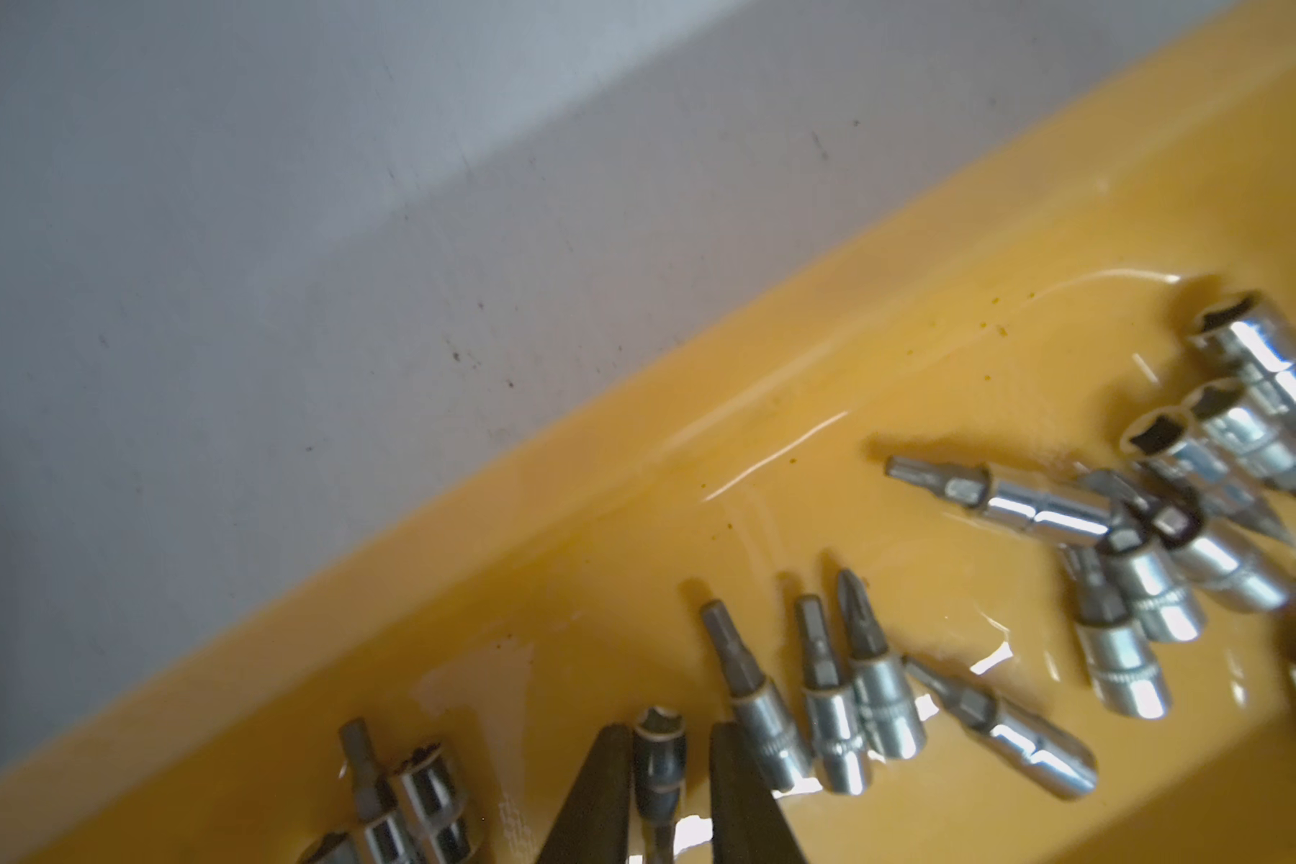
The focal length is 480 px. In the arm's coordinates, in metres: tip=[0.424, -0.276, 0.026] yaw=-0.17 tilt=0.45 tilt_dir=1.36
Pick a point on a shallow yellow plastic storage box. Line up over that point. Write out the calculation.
Shallow yellow plastic storage box: at (981, 331)
Where the gripper would land: (627, 722)
Offset right in the picture ≈ 0.073 m
Offset up in the picture ≈ 0.073 m
Picture right, in the arm's axes = (cos(yaw), sin(yaw)) = (cos(-0.17), sin(-0.17)) = (0.986, -0.169)
Picture up, in the arm's axes = (-sin(yaw), cos(yaw)) = (0.169, 0.986)
Move = offset right * picture right + offset up * picture up = 0.073 * (0.986, -0.169) + 0.073 * (0.169, 0.986) = (0.084, 0.060) m
Target = tip + move = (0.424, -0.276) + (0.084, 0.060) = (0.508, -0.216) m
Length of the move = sqrt(0.084^2 + 0.060^2) = 0.103 m
Lined up before the move (within 0.02 m)? 0.103 >= 0.02, so no
